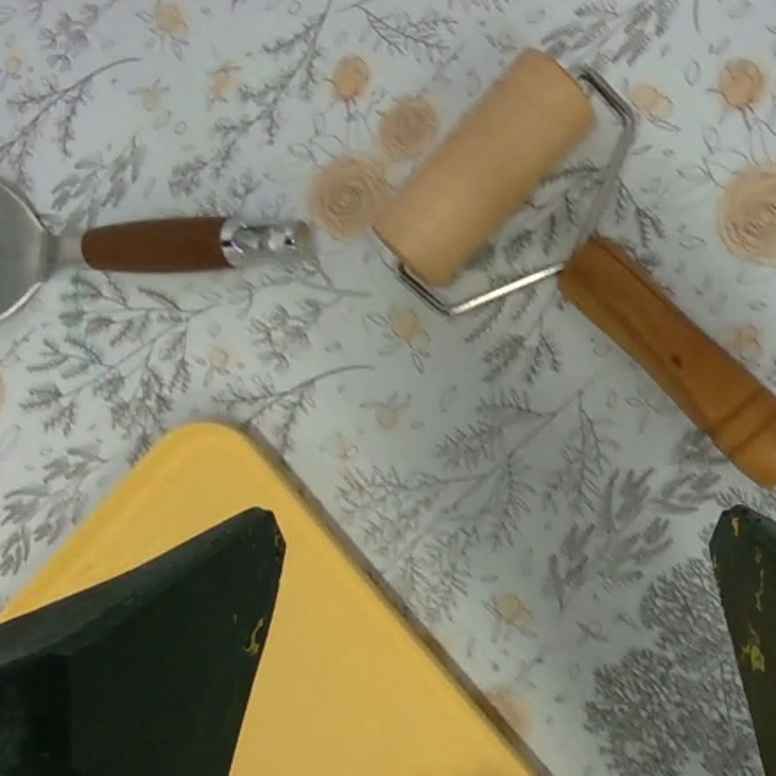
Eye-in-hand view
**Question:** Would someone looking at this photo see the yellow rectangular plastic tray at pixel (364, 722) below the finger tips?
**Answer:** yes

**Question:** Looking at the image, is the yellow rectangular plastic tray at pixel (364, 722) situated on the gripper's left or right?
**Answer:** left

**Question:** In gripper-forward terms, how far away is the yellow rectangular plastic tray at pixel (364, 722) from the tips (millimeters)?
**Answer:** 34 millimeters

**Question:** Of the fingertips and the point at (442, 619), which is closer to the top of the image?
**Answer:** the fingertips

